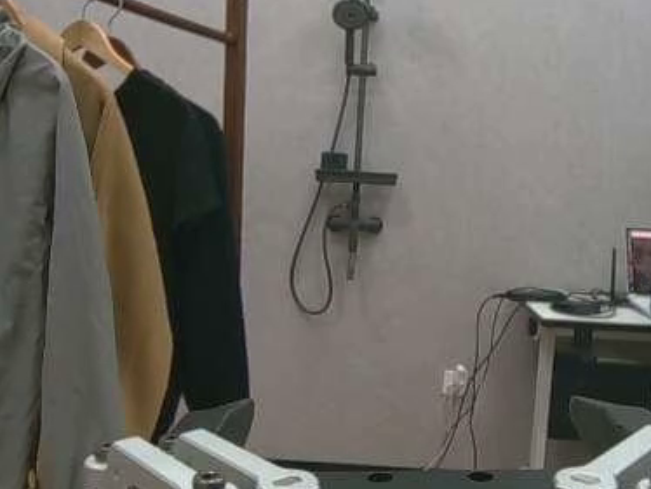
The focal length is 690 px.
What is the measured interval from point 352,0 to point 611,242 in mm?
1201

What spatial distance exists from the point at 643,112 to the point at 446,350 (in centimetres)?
107.4

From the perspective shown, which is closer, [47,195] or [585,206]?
[47,195]

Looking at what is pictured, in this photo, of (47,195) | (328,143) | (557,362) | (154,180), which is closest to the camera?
(47,195)

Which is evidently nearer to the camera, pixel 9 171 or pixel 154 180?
pixel 9 171

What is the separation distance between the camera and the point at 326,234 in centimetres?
244.1

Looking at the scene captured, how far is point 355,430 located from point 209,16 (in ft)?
5.08

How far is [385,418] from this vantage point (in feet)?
8.13

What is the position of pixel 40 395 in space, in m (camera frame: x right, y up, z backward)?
(-0.379, -0.203, -0.945)

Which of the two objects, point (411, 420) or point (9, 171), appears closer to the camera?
point (9, 171)

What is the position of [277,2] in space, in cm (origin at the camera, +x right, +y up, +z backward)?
(-16.0, 82.9, -238.6)

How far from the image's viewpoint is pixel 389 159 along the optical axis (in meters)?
2.39

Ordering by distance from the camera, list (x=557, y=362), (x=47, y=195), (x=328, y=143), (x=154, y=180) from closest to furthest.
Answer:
(x=47, y=195), (x=154, y=180), (x=557, y=362), (x=328, y=143)

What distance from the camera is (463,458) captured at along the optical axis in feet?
7.91

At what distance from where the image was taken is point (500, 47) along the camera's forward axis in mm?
2321

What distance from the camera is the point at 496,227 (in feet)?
7.79

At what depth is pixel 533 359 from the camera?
2.38 m

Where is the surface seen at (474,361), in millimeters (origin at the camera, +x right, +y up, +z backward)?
(533, -417, -2420)

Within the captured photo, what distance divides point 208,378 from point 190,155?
38.1 centimetres

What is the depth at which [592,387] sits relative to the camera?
191.8 cm

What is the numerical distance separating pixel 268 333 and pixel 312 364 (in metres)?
0.19

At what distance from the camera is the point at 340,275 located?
244.8cm

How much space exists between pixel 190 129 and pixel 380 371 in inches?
59.71
